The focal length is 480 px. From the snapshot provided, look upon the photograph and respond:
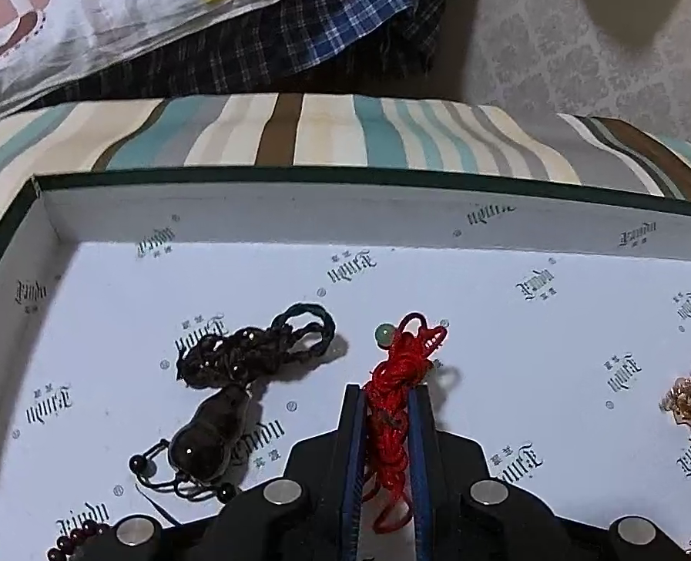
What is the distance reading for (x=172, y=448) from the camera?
11.6 cm

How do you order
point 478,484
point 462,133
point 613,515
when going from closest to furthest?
point 478,484 < point 613,515 < point 462,133

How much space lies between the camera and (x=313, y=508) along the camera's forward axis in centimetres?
7.3

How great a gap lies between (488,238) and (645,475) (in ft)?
0.351

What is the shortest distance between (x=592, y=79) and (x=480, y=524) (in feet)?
2.672

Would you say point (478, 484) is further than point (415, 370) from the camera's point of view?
No

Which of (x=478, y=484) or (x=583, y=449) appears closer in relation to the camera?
(x=478, y=484)

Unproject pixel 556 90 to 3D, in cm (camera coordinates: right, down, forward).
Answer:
(36.9, -34.1, 73.4)

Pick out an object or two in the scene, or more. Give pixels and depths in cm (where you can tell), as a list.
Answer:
- red braided cord bracelet (397, 404)
- small green bead (382, 334): 15.3 cm
- gourd-shaped pendant (226, 404): 12.7 cm

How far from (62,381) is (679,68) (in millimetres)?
818

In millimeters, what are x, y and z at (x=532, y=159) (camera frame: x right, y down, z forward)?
(93, -61, 218)

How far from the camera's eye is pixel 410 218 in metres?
0.172

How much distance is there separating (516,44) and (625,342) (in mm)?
755

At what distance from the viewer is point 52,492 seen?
0.113 meters

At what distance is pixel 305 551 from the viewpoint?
64 millimetres

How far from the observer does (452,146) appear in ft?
0.716

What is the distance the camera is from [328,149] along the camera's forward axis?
0.213 meters

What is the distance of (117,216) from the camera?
0.547ft
